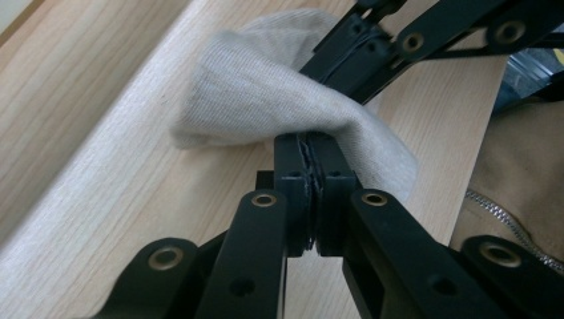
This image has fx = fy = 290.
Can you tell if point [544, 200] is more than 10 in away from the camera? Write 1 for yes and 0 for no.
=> 0
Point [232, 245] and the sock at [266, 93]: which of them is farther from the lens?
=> The sock at [266, 93]
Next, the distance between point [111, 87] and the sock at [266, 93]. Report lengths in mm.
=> 78 mm
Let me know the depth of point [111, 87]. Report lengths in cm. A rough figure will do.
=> 12 cm
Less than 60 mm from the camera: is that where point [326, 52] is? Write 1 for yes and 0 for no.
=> 0
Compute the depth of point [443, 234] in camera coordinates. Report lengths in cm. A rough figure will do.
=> 15 cm
